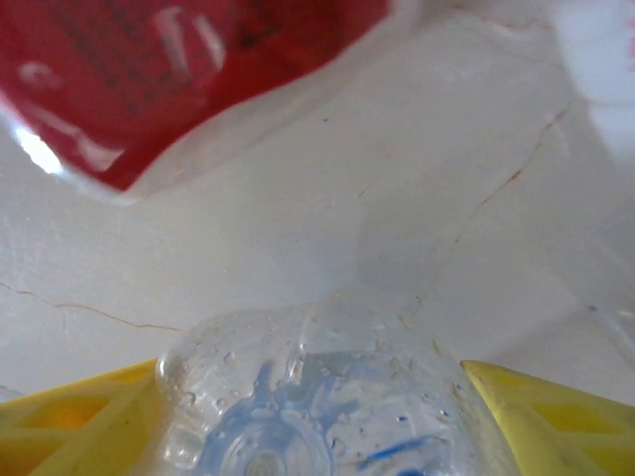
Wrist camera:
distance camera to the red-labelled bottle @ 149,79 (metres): 0.10
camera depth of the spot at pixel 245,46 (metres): 0.09
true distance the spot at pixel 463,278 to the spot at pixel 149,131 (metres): 0.10
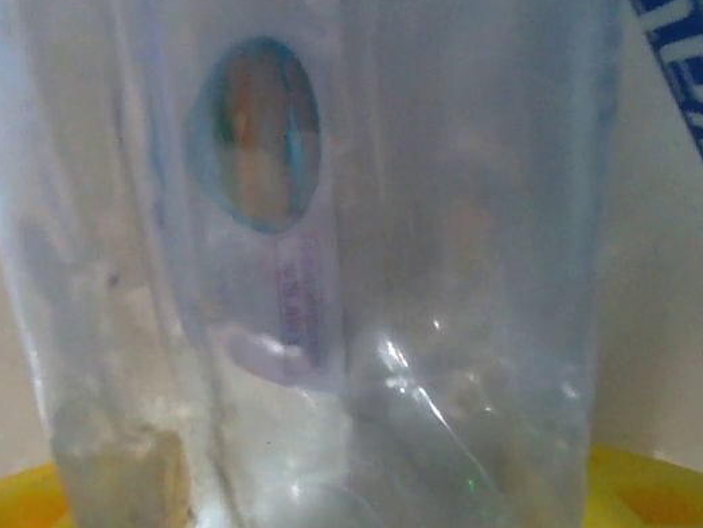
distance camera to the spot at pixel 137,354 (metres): 0.09
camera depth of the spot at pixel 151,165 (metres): 0.08
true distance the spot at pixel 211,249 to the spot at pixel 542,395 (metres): 0.06
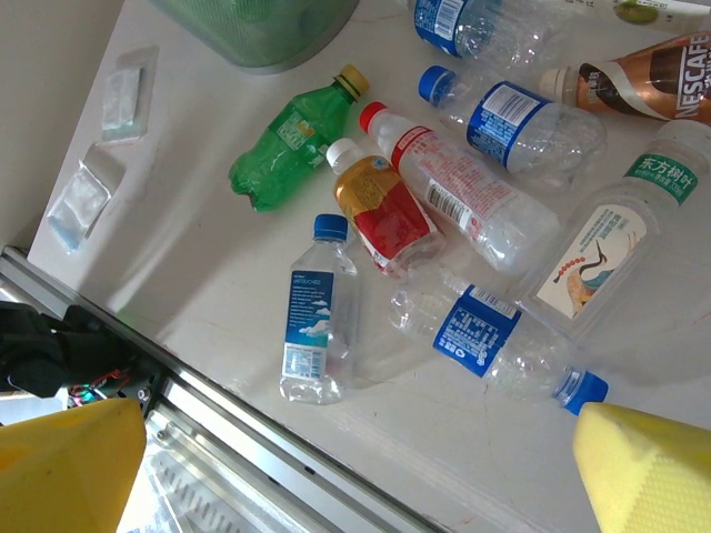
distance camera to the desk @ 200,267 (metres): 0.50
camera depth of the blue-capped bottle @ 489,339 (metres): 0.29
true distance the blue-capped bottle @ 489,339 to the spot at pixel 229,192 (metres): 0.33
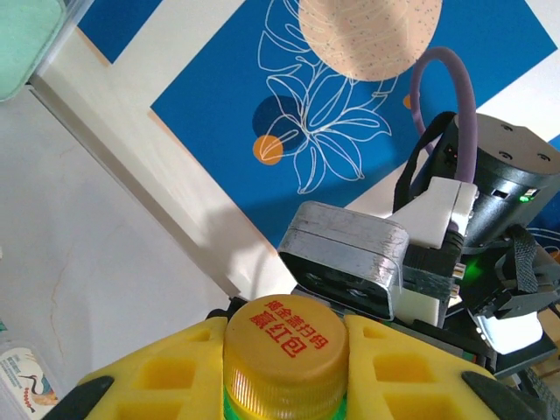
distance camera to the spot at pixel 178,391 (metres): 0.06
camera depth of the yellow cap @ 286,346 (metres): 0.08
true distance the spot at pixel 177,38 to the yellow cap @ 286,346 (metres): 0.71
